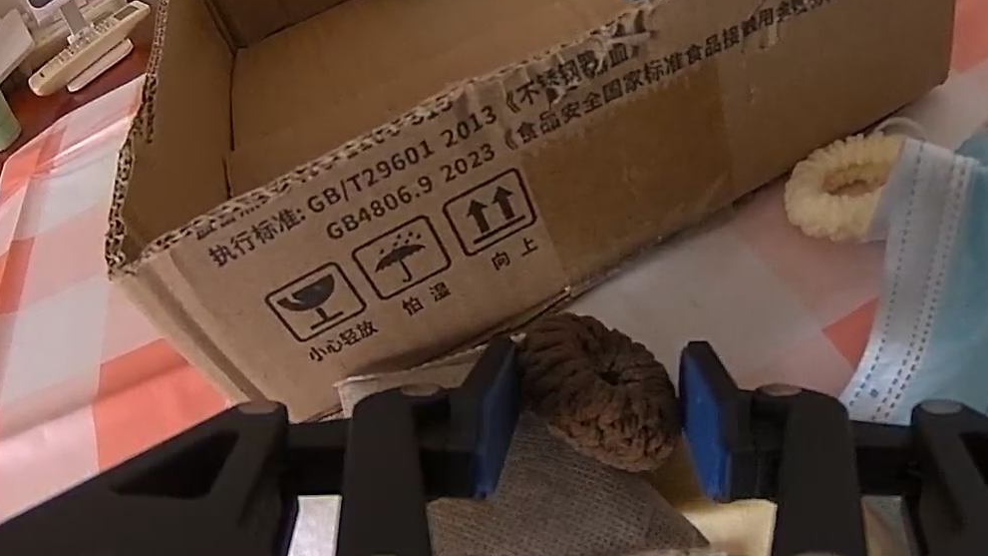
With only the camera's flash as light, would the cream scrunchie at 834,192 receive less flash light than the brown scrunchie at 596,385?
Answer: Yes
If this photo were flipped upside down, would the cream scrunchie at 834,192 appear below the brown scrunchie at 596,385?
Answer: Yes
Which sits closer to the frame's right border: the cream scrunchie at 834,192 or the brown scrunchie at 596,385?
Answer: The cream scrunchie
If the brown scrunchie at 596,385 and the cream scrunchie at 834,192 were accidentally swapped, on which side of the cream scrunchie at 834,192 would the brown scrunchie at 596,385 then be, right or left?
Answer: Right
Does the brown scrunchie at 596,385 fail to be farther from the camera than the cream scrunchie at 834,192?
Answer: Yes
